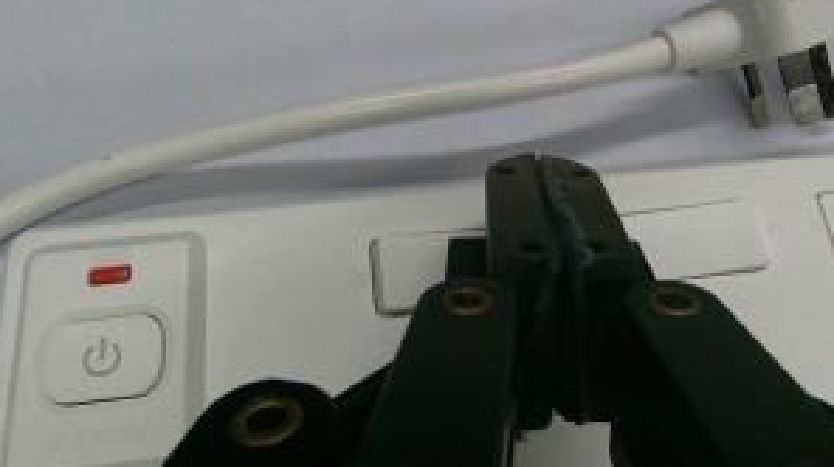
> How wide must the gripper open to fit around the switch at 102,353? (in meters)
Maybe 0.018 m.
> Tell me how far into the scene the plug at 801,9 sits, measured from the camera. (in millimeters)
About 127 mm.
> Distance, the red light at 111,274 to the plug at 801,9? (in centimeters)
That's roughly 14.1 cm.
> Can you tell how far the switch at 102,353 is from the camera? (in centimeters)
The camera is 9.7 cm from the switch at 102,353.
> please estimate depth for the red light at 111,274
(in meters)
It's roughly 0.102 m from the lens.
